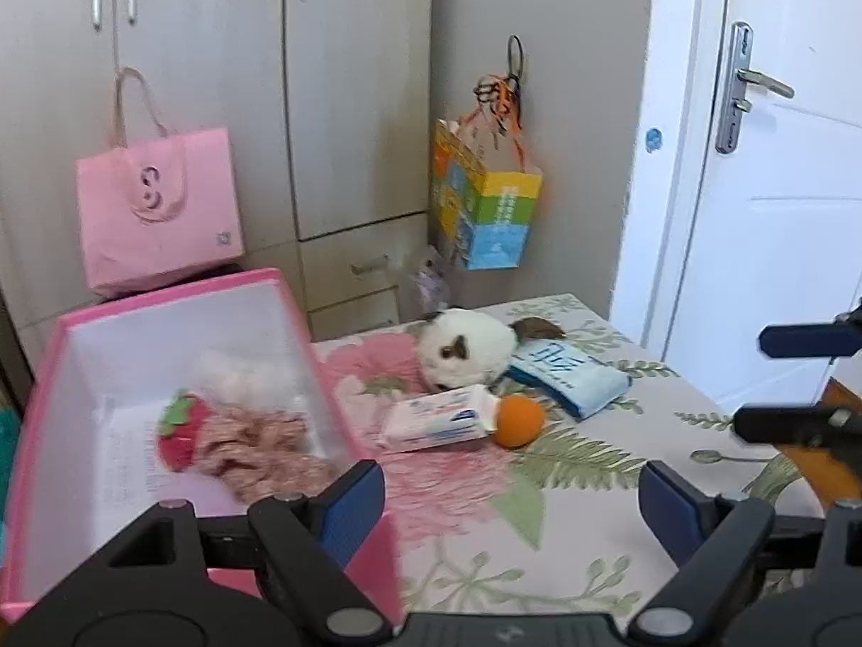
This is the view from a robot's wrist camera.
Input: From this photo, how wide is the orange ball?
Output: 3.9 centimeters.
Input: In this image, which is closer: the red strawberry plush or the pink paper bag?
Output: The red strawberry plush.
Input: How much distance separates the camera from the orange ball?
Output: 40.8 centimeters.
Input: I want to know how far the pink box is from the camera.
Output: 30.6 centimeters.
